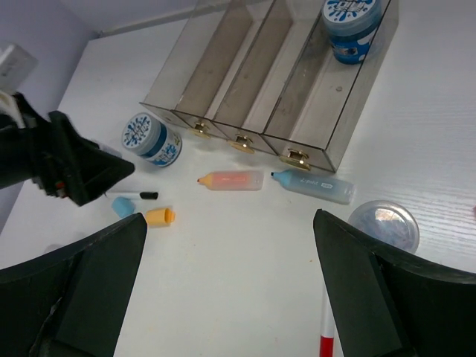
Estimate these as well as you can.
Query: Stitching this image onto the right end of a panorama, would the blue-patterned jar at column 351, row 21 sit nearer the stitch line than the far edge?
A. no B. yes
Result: A. no
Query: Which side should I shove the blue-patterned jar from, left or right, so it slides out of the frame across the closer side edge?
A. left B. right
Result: A. left
